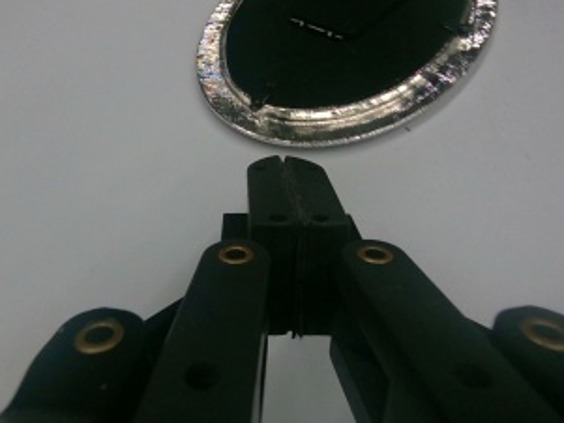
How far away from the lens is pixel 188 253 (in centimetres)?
14.5

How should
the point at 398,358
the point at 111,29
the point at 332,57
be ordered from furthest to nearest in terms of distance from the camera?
the point at 111,29
the point at 332,57
the point at 398,358

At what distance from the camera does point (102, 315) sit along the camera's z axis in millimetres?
62

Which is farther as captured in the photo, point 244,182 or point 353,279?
point 244,182

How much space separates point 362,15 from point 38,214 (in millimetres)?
167

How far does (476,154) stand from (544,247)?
4.3 centimetres

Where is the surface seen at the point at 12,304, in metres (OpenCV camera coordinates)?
(-0.095, 0.033, 0.136)

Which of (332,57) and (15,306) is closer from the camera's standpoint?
(15,306)

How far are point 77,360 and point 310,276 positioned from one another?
0.045 meters

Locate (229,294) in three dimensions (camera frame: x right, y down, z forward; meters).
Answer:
(-0.008, 0.013, 0.065)

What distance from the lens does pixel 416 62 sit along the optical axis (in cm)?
17.8

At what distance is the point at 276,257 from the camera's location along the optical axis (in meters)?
0.083

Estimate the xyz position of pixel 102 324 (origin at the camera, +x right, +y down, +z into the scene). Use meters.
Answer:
(-0.027, 0.017, 0.060)

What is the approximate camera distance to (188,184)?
16.1 cm

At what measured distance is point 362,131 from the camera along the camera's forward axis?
0.166 metres

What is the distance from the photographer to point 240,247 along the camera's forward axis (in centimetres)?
7.7

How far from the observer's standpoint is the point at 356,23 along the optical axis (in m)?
0.189

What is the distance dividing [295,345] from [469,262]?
6.5 centimetres

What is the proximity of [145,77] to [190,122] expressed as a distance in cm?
4.0

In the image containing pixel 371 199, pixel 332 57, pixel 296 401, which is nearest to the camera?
pixel 296 401

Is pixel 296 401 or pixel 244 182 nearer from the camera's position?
pixel 296 401

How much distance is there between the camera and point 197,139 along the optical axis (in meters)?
0.173

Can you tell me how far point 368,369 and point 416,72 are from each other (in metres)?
0.143
